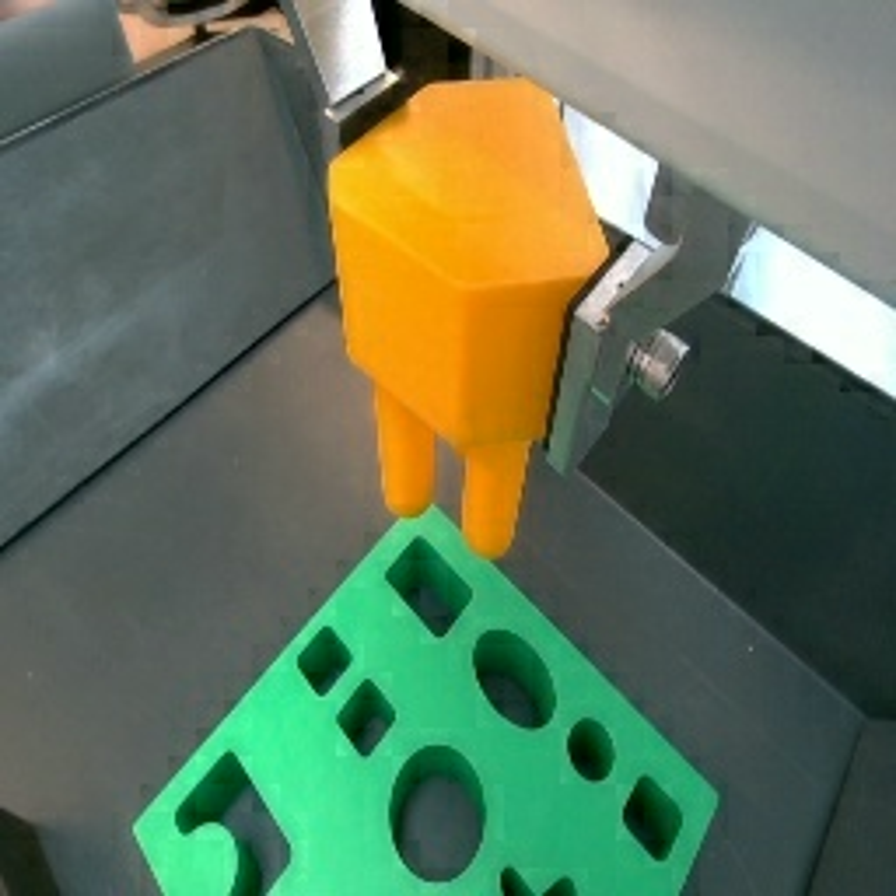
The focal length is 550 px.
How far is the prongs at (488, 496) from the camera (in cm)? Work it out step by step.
Physical size ~ 1.7 cm
Opposite edges: (465, 493), (520, 502)
Size in pixels = sqrt((520 - 465)**2 + (502 - 493)**2) = 56 px
Distance from the camera = focal length * physical size / size in pixels = 550 * 1.7 / 56 = 16.7 cm
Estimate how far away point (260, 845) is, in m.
0.328
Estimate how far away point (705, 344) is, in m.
0.344
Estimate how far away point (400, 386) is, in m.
0.142
